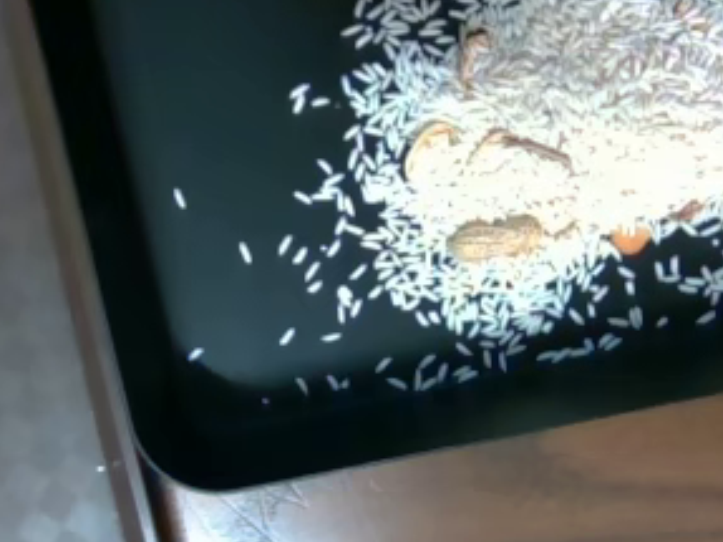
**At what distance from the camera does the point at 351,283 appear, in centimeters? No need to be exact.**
27

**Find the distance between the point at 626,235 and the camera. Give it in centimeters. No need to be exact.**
27

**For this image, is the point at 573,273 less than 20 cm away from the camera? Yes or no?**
no

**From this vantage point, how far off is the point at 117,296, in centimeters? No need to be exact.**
25

